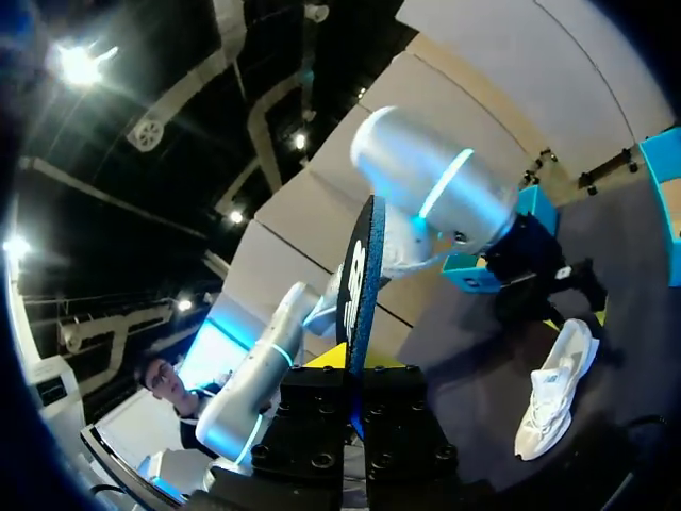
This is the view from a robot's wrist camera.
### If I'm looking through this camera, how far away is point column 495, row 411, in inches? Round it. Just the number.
15

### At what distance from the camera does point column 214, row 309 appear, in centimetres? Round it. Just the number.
174

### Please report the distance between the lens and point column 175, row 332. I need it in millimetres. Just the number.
5032

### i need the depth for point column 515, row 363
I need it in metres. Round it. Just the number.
0.41

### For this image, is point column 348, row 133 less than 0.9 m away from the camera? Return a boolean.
False

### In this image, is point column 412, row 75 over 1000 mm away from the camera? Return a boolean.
True

